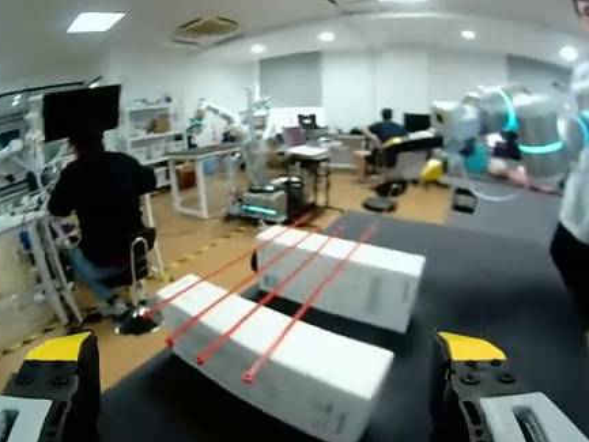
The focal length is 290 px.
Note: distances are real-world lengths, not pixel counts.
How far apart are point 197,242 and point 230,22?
10.268 feet

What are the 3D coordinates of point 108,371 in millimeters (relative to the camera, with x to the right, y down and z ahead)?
(-913, 773, 1077)

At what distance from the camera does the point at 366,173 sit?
4.465 m

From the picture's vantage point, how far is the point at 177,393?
0.969 feet

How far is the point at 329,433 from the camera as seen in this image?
0.763 ft

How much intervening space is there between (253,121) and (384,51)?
298.2 centimetres

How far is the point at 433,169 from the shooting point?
1.478 ft

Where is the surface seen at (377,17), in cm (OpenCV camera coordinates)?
(117.1, -268.6, 301.8)

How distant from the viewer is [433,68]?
12.931 feet

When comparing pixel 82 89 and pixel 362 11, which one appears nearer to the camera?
pixel 82 89

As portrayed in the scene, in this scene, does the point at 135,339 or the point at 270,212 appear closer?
the point at 135,339

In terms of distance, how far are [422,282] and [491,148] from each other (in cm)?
402.5

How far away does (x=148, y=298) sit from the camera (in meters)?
1.710

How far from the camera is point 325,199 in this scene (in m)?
3.444

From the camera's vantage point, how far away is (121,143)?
12.877ft

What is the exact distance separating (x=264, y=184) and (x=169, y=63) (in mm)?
3309

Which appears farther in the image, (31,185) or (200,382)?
(31,185)

